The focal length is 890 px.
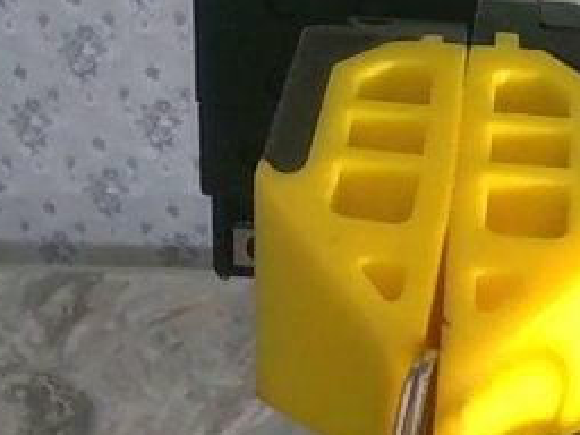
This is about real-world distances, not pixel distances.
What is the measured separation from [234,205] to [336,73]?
0.05 m

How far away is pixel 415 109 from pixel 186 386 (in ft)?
1.70

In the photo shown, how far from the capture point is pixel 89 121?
2.578 feet

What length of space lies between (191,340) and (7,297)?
0.553ft

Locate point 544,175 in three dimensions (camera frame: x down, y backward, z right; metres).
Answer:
(-0.005, -0.109, 0.032)

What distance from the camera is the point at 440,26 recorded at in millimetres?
148

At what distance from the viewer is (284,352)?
112mm

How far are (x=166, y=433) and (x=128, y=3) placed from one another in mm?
349

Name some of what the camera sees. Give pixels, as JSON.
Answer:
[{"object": "keyring", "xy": [413, 429]}]

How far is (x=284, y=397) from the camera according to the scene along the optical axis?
114mm

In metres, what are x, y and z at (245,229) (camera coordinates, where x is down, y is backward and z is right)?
(0.002, -0.177, -0.008)

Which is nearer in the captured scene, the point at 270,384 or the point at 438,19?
the point at 270,384

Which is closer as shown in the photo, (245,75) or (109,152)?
(245,75)

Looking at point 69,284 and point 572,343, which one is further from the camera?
point 69,284

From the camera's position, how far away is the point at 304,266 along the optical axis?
104 millimetres

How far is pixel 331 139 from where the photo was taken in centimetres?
11.7

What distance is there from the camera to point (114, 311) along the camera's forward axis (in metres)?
0.70

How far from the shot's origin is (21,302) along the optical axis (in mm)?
724
